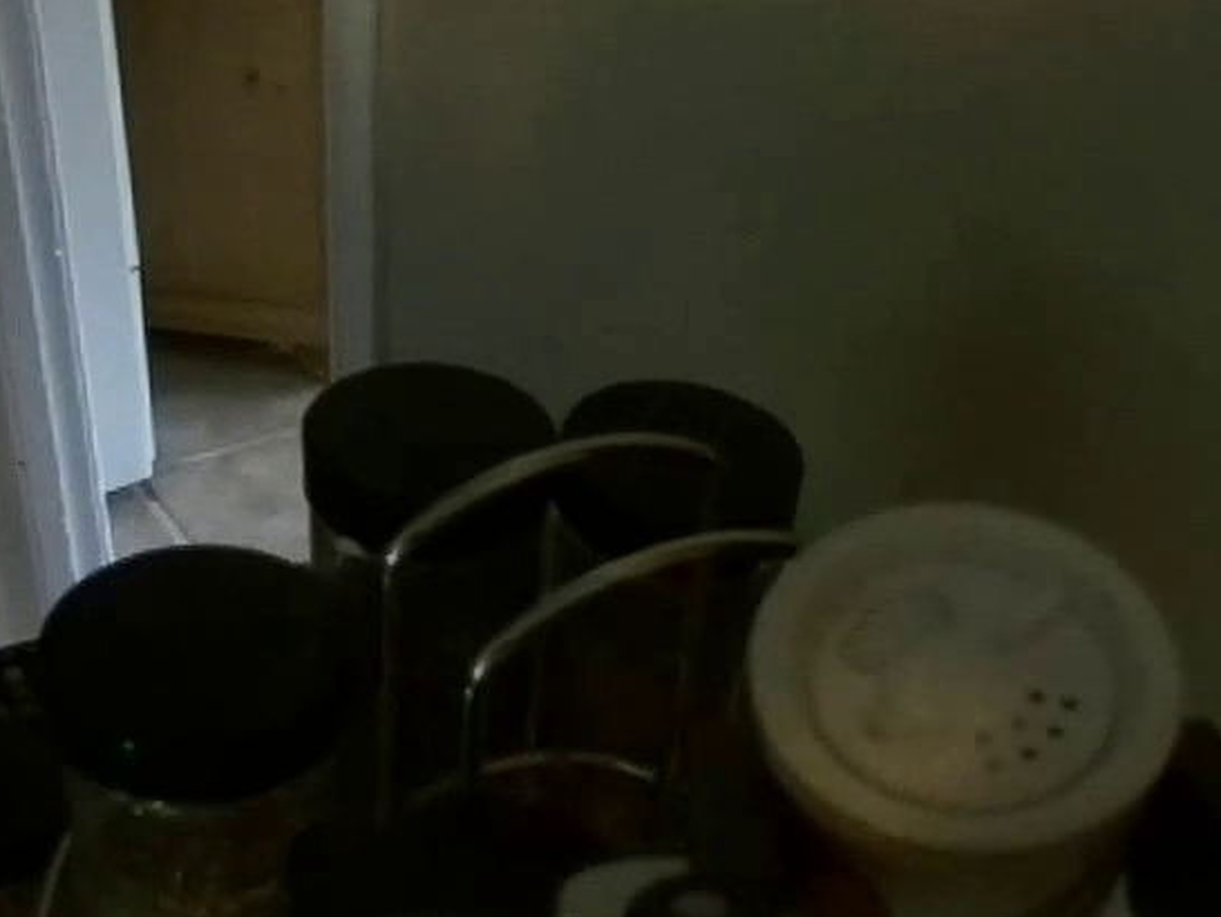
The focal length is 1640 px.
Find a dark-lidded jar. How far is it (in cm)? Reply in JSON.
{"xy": [200, 678], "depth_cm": 23.7}
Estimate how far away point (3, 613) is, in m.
1.630
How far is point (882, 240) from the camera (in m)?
0.451
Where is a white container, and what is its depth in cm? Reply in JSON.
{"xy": [967, 663], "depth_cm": 16.2}
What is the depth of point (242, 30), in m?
1.776
